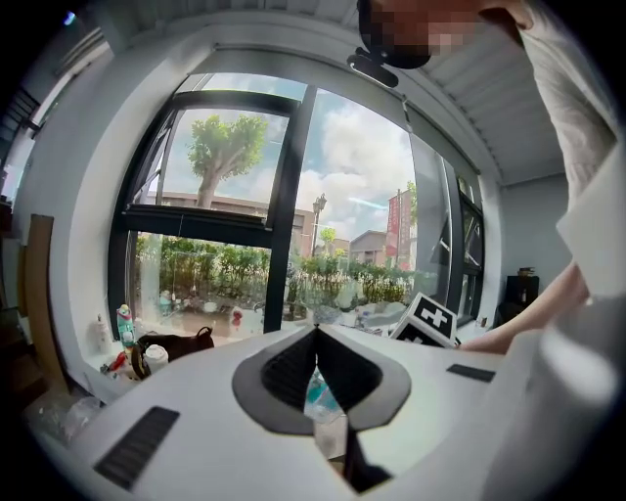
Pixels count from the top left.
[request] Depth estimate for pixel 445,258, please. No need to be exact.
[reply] 1173 mm
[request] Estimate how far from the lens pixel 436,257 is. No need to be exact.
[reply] 1095 mm
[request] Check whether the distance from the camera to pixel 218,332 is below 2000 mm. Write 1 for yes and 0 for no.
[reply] 1
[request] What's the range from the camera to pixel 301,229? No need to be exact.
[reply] 714 mm
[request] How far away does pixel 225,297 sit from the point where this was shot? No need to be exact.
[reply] 717 mm
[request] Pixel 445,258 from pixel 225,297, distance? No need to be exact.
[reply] 1858 mm
